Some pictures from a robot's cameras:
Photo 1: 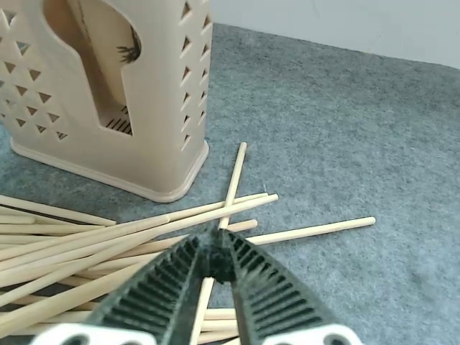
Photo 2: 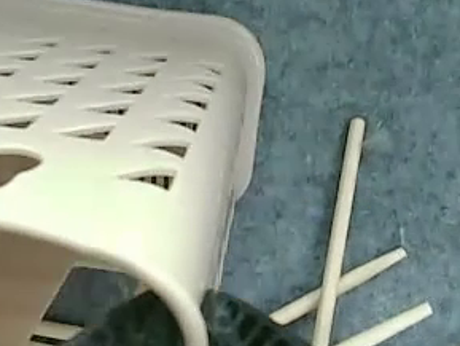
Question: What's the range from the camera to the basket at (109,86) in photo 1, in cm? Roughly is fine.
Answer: 17

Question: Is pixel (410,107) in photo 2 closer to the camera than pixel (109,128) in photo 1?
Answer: No

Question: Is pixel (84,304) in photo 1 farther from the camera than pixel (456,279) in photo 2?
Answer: No

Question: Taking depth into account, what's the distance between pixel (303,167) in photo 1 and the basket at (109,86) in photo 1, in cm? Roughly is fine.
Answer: 16

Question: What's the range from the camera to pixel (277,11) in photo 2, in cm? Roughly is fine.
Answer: 28

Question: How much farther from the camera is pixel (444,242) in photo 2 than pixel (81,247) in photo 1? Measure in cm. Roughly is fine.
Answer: 8

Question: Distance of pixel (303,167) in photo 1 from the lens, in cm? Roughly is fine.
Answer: 26

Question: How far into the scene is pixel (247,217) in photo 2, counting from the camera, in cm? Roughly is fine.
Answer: 27

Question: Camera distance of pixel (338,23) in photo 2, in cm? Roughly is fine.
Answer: 27

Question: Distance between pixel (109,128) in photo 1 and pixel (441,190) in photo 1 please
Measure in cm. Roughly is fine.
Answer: 26

